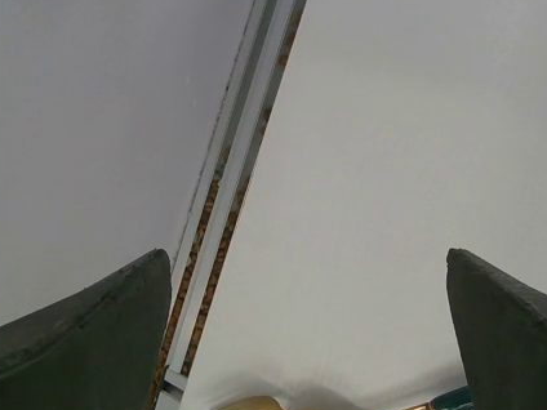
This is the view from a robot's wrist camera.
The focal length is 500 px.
- In this image, is pixel (x=58, y=147) over 0.14m away from the camera? (Y/N)
= Y
- What distance is pixel (x=105, y=301) from the camera at? (Unit: m)
= 0.108
- pixel (x=447, y=370) or pixel (x=110, y=270) nearer to camera
= pixel (x=447, y=370)
- What distance separates pixel (x=447, y=241) from the camera? (Unit: m)
= 0.286
- Q: distance between pixel (x=58, y=147) and pixel (x=447, y=241)? (Unit: m)
= 0.226
- Now find how far pixel (x=334, y=21) is from pixel (x=110, y=270). (Unit: m)
= 0.228
